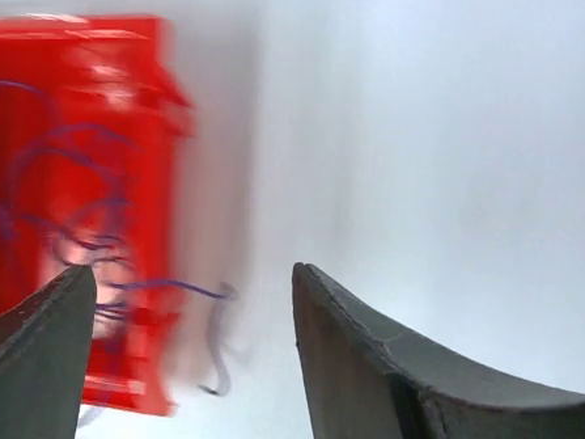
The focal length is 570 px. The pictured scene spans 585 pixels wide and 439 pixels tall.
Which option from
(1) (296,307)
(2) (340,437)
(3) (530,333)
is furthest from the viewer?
(3) (530,333)

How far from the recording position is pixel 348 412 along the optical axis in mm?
99

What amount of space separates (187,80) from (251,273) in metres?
0.109

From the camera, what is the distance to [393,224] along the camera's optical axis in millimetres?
296

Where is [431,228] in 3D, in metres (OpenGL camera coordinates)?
(0.067, -0.004, -0.295)

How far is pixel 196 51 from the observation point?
0.983 ft

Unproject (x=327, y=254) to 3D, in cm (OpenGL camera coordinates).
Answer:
(1.7, -1.8, -29.7)

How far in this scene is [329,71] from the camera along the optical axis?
0.297 m

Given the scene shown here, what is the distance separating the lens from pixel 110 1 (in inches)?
11.86

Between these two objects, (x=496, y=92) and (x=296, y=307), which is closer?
(x=296, y=307)

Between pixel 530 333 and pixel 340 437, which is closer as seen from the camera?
pixel 340 437

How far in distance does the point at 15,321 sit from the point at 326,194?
214mm

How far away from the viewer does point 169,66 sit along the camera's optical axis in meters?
0.300

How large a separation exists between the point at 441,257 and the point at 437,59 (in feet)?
0.322

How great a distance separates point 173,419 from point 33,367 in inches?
8.95

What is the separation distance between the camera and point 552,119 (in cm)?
29.4

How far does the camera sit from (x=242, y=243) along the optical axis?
0.298 m

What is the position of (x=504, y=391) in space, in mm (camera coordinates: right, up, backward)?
(25, -20, -73)

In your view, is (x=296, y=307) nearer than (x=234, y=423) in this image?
Yes

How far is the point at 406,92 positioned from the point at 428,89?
0.011m

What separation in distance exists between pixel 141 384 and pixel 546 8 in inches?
10.31

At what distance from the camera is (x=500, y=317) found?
294mm

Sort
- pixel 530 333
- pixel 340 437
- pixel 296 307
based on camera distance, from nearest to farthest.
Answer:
pixel 340 437 → pixel 296 307 → pixel 530 333
